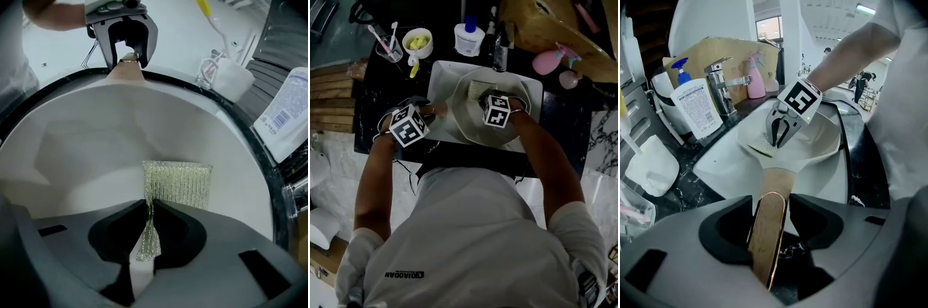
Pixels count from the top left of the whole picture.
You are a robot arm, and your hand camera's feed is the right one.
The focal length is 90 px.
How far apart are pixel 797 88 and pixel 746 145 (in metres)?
0.165

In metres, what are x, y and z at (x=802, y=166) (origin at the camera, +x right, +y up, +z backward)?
(0.047, -0.021, -0.146)

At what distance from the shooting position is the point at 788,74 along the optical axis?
1.172m

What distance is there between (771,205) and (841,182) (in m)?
0.124

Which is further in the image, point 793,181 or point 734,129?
point 734,129

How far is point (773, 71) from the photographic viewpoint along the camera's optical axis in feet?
1.273

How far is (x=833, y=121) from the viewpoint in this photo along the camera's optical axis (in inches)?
10.13

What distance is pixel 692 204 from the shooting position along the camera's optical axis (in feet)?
0.348

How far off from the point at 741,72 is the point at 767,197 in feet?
1.512

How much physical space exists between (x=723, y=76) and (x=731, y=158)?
250 millimetres

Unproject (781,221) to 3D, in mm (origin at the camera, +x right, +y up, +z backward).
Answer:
(8, -71, -83)

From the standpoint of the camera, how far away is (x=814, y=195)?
0.128 metres

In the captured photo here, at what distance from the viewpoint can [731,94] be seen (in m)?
0.312

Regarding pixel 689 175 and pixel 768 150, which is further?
pixel 768 150

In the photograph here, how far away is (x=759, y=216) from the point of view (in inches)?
3.78

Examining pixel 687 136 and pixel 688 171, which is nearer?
pixel 688 171

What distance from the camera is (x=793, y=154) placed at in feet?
0.936
